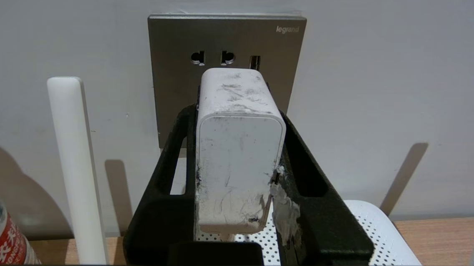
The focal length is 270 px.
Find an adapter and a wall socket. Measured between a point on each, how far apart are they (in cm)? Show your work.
Adapter: at (238, 155), depth ≈ 9.2 cm
Wall socket: at (177, 68), depth ≈ 16.2 cm
Gap across the image ≈ 5.3 cm
Depth gap = 16.2 - 9.2 = 7.0 cm
Straight-line distance = sqrt(gap across the image^2 + depth gap^2) = sqrt(5.3^2 + 7.0^2) = 8.8 cm
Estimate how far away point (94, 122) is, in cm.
18.7
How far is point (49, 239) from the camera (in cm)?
23.9
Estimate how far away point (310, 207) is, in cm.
7.3
